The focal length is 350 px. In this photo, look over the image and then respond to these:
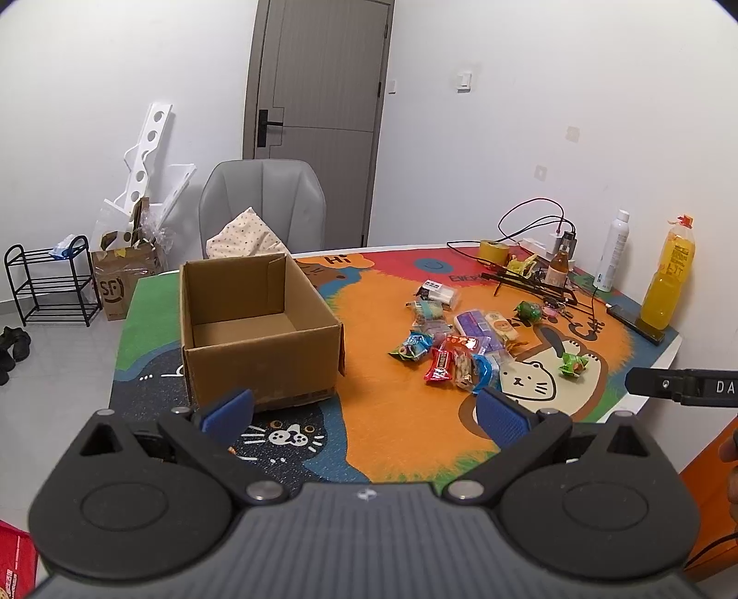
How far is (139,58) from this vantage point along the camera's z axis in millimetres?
1224

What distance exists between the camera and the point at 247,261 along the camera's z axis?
1.505 ft

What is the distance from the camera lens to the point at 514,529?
4.6 centimetres

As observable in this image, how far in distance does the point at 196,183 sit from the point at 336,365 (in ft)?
6.228

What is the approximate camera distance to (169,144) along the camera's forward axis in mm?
1586

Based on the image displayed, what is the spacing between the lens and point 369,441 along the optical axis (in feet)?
1.092

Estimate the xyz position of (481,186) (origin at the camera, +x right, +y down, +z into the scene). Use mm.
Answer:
(497, -522, 1353)

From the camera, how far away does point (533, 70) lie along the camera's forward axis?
951 millimetres

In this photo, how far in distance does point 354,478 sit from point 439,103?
1737mm

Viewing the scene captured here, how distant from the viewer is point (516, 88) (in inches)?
41.40

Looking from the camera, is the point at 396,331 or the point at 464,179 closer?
the point at 396,331

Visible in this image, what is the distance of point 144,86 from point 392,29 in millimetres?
1588

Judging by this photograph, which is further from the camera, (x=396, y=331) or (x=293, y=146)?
(x=293, y=146)

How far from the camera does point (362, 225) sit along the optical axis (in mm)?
2398

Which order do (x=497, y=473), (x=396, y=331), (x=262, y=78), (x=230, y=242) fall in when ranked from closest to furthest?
(x=497, y=473), (x=396, y=331), (x=230, y=242), (x=262, y=78)

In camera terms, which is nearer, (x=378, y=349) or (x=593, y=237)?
(x=378, y=349)

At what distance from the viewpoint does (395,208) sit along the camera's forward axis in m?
2.038

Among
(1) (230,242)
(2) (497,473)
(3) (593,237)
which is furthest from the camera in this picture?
(1) (230,242)

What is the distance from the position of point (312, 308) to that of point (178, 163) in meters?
1.836

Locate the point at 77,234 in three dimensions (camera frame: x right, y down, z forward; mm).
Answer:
(-1772, -454, 1520)

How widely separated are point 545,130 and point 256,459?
1292 millimetres

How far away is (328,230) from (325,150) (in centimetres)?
55.1

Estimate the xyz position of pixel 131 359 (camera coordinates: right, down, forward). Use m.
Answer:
(-0.317, 0.069, 0.385)
